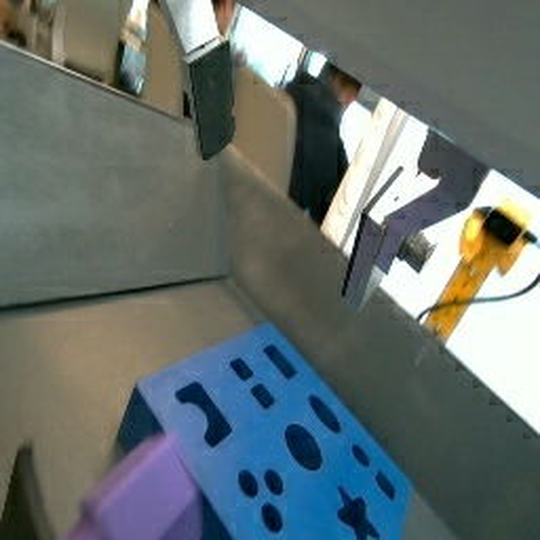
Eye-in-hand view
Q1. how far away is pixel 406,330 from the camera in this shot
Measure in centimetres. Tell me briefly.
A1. 49.2 cm, roughly.

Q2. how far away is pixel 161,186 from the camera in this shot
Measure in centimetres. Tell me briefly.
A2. 50.1 cm, roughly.

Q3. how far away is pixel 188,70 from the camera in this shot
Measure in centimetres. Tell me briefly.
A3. 13.4 cm, roughly.

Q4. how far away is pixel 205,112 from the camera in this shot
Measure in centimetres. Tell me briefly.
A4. 14.6 cm, roughly.

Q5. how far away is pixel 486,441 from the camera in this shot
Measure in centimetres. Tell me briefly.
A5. 44.1 cm, roughly.

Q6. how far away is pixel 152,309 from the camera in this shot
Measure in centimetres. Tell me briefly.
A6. 43.8 cm, roughly.

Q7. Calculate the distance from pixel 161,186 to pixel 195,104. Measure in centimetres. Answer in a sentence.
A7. My estimate is 38.2 cm.

